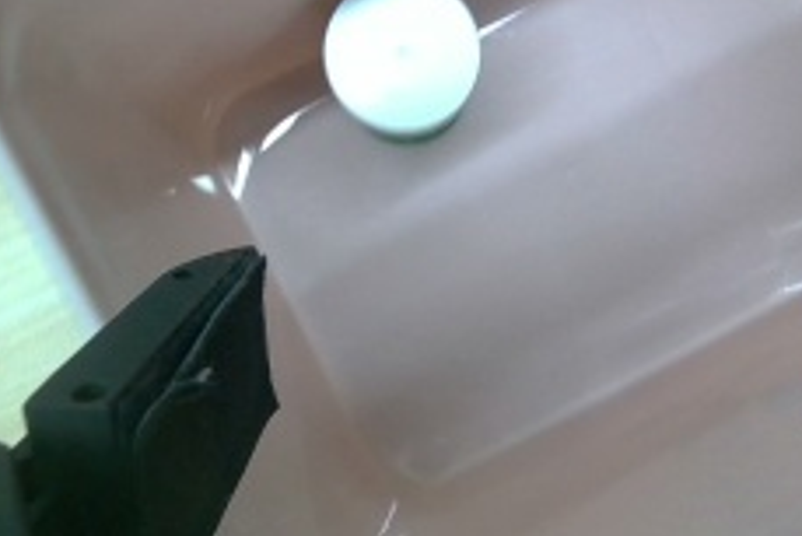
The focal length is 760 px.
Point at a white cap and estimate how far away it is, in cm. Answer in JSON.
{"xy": [404, 54], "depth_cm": 19.6}
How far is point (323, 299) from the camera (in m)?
0.249
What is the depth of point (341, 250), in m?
0.249
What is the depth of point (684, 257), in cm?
25.9
